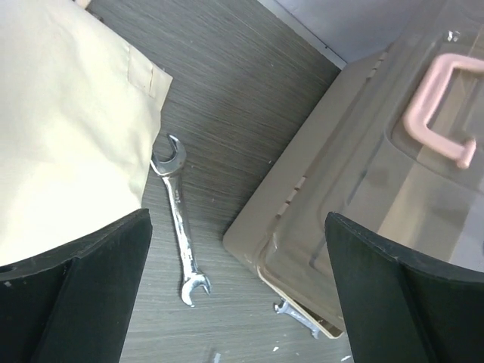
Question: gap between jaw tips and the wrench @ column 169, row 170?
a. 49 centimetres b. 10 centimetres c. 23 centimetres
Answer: c

